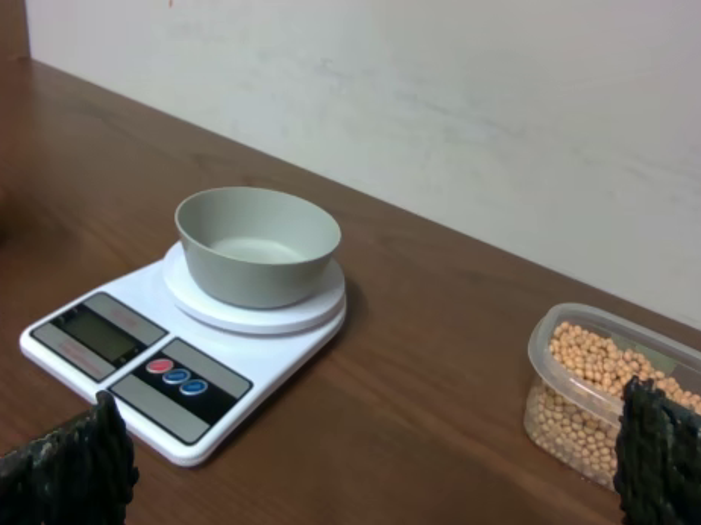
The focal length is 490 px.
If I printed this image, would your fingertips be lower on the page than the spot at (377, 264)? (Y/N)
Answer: Y.
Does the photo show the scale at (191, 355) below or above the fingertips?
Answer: Above.
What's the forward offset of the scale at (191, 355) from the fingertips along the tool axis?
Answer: 0.195 m.
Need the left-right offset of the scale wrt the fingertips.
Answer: Left: 0.113 m.
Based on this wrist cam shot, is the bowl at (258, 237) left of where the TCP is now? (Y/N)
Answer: Y.
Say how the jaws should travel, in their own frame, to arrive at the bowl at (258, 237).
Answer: Left: 0.091 m / down: 0.078 m / forward: 0.316 m.
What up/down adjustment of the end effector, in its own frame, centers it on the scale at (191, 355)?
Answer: Down: 0.114 m.
